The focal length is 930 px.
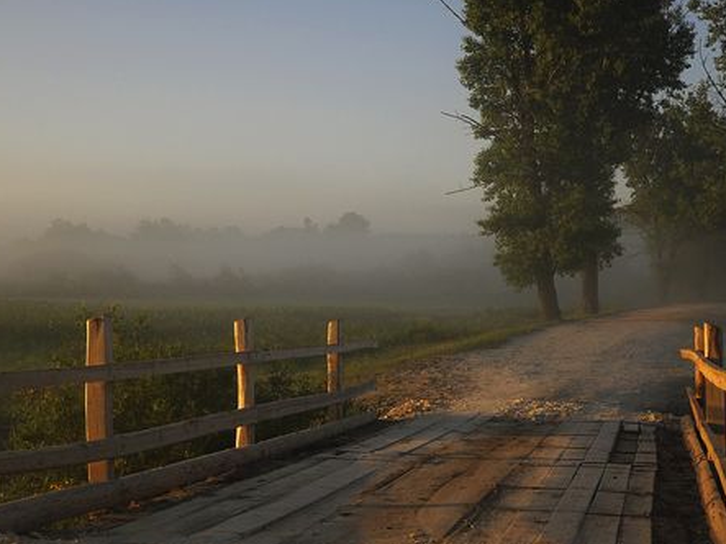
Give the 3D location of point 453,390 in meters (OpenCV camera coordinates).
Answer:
(1.59, 2.18, 16.95)

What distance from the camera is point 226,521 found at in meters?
7.09

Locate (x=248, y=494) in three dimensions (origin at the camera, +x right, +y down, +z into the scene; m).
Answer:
(-1.04, 2.02, 8.24)

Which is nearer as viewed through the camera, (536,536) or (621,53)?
(536,536)

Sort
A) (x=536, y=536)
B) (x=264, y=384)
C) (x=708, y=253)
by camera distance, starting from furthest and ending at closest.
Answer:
(x=708, y=253)
(x=264, y=384)
(x=536, y=536)

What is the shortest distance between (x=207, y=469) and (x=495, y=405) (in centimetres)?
729

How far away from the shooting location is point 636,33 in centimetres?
3742

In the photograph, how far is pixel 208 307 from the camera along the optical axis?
202ft

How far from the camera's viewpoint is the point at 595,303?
1711 inches

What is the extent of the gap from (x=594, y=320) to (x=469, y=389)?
20487 mm

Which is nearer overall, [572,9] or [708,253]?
[572,9]

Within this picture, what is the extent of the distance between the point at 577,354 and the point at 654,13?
19813 millimetres

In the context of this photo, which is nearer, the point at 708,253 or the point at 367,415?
the point at 367,415

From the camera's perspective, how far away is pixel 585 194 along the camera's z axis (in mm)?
35944

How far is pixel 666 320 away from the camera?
116 feet

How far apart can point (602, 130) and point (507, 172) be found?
389 cm

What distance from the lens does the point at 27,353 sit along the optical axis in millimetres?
28543

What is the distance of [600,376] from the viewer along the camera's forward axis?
19.5 metres

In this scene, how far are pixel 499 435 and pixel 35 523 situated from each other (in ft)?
22.6

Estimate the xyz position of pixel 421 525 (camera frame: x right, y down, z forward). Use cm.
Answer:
(45, 197, 715)

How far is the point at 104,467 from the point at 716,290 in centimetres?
7677

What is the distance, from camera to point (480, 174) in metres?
38.4

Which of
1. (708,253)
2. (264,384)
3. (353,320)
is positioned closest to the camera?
(264,384)
